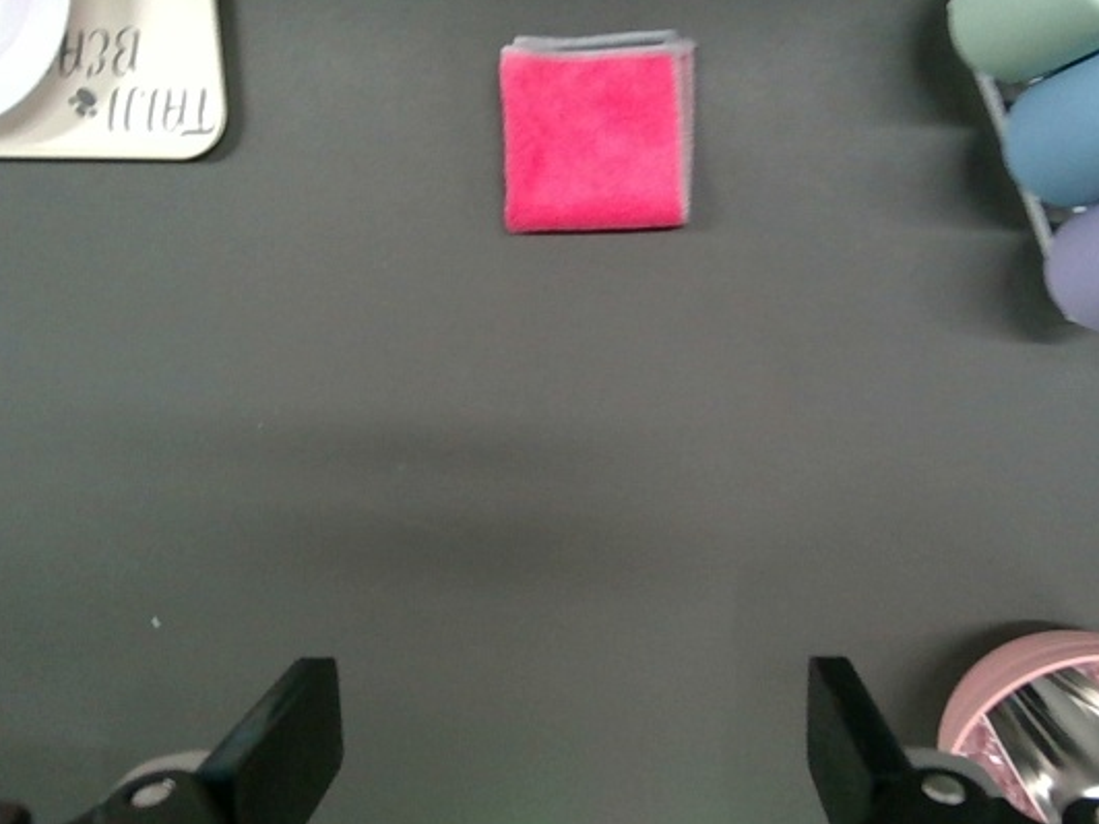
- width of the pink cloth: 12.1 cm
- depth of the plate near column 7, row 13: 54.3 cm
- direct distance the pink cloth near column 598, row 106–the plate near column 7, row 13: 41.4 cm
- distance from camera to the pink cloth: 50.5 cm
